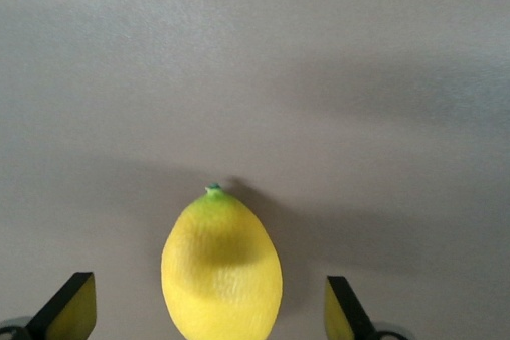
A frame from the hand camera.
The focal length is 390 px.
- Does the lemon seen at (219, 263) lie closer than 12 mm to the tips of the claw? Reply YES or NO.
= NO
